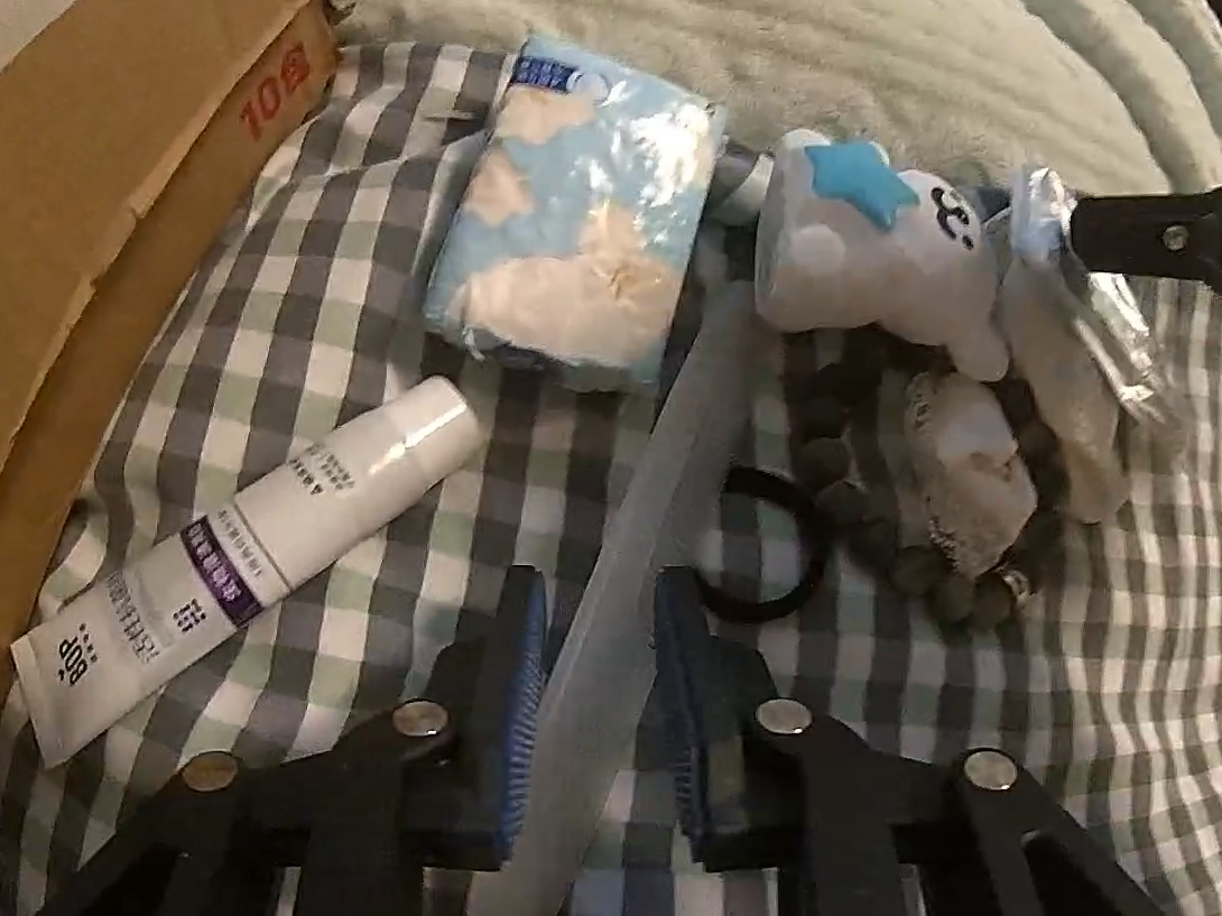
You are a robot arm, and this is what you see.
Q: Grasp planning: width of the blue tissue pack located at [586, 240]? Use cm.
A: About 5.1 centimetres.
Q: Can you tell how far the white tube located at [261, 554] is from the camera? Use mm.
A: About 116 millimetres.
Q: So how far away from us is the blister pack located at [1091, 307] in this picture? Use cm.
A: About 13.5 centimetres.
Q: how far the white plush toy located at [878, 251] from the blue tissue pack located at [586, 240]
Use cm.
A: About 6.2 centimetres.
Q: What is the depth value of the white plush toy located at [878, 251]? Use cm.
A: About 13.4 centimetres.
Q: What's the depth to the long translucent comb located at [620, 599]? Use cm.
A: About 12.5 centimetres.
